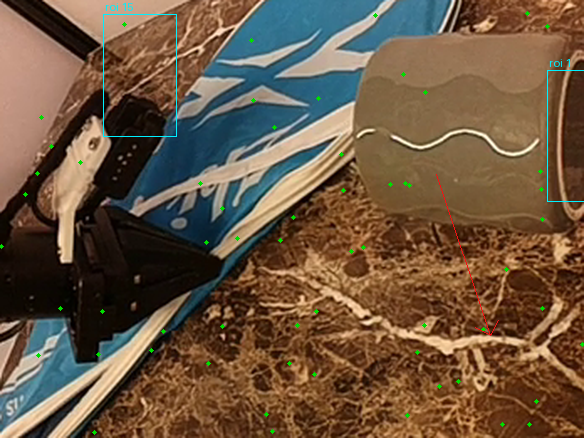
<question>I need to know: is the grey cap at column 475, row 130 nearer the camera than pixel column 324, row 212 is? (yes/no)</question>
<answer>Yes</answer>
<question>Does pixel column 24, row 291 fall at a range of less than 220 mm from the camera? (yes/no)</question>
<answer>No</answer>
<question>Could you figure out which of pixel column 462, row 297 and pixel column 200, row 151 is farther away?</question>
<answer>pixel column 200, row 151</answer>
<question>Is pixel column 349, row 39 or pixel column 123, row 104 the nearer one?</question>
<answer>pixel column 123, row 104</answer>
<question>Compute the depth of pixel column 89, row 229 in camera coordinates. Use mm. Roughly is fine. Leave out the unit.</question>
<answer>313</answer>
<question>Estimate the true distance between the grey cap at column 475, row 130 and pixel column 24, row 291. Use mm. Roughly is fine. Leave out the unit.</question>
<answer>242</answer>
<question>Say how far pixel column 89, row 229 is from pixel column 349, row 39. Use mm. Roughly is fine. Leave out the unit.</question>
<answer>216</answer>
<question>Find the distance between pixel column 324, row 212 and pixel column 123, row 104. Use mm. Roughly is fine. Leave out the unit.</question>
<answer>138</answer>
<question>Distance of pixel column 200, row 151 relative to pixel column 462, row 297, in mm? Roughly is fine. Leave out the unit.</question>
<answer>249</answer>
